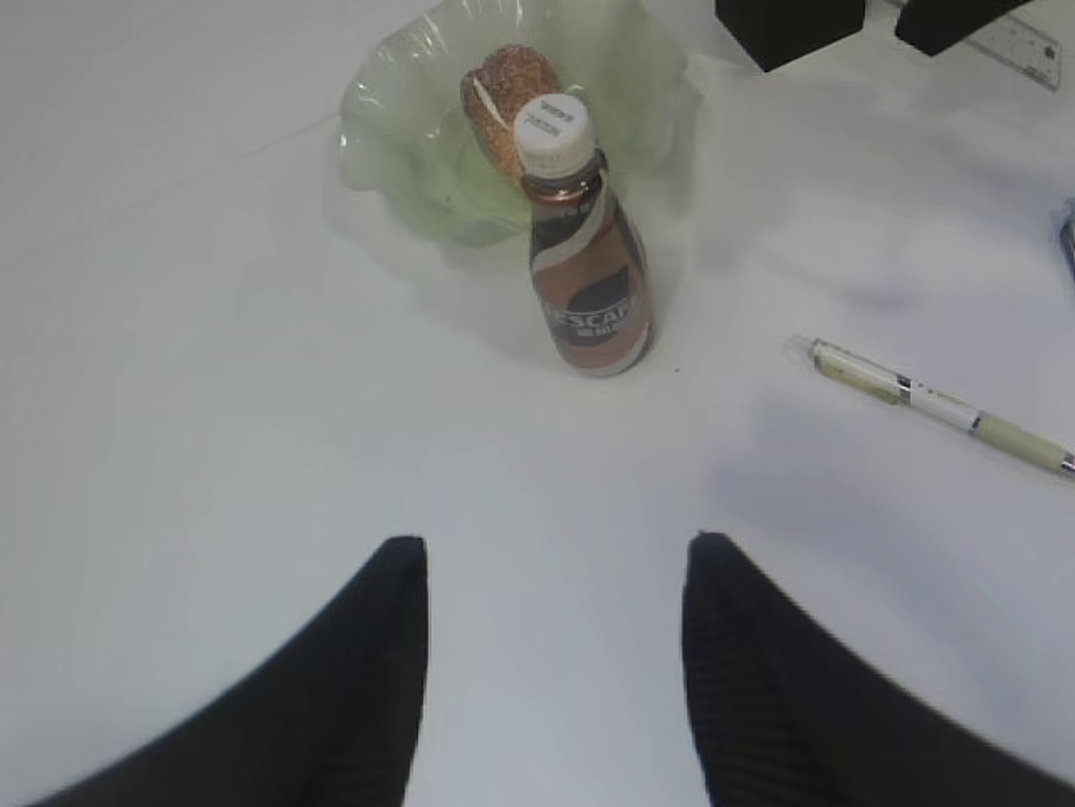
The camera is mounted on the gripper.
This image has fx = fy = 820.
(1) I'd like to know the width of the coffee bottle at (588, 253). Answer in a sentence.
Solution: The coffee bottle at (588, 253) is approximately 4.9 centimeters in width.
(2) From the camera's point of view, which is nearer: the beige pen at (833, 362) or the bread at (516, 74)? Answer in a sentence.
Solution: Of the beige pen at (833, 362) and the bread at (516, 74), the shallower in depth is the beige pen.
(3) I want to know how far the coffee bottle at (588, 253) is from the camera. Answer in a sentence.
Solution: The coffee bottle at (588, 253) is at a depth of 36.9 centimeters.
